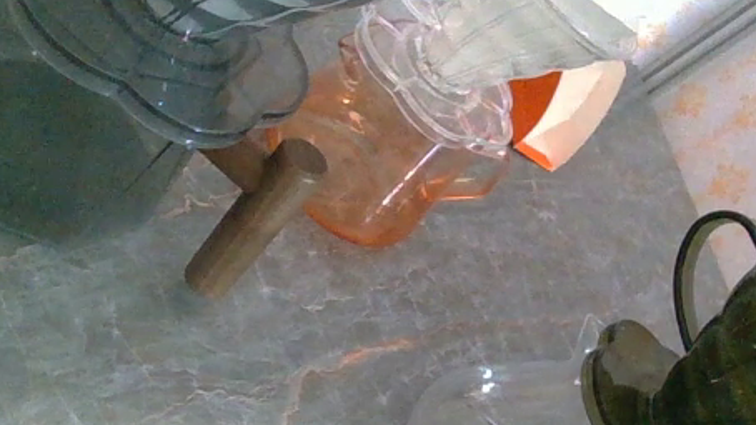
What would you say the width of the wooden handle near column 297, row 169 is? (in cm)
1.8cm.
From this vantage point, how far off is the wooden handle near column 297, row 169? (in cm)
21.8cm.
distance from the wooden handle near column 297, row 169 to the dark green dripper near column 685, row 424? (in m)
0.161m.
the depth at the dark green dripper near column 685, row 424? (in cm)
22.9cm.
